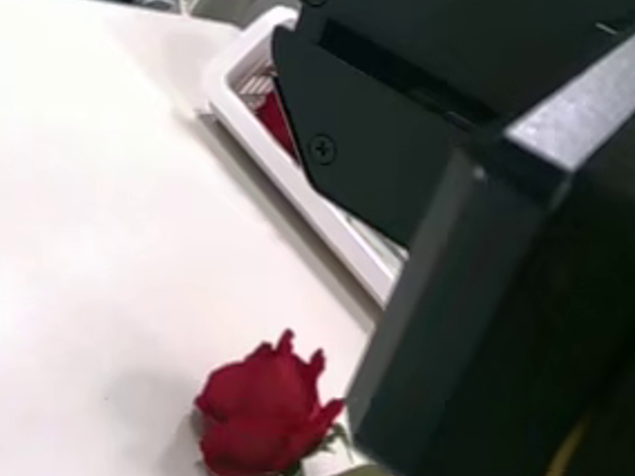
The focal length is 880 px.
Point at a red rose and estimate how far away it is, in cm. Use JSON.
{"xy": [260, 416], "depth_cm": 44.4}
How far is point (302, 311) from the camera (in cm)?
67.4
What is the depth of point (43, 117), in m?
0.578
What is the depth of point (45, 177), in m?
0.527
